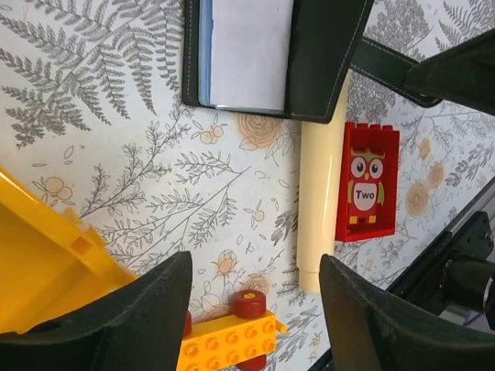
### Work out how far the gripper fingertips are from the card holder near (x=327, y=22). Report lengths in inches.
7.2 in

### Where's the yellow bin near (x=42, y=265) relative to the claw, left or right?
Left

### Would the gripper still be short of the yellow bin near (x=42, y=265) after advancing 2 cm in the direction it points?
Yes

